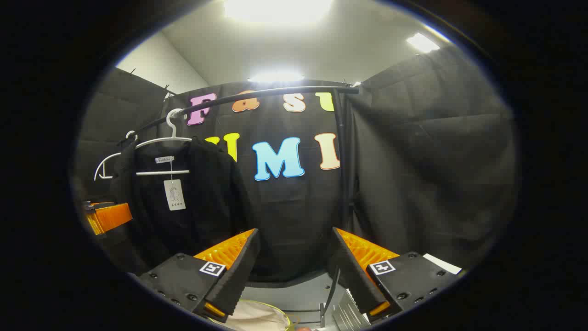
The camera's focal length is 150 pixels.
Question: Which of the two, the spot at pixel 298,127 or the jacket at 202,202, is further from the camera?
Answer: spot at pixel 298,127

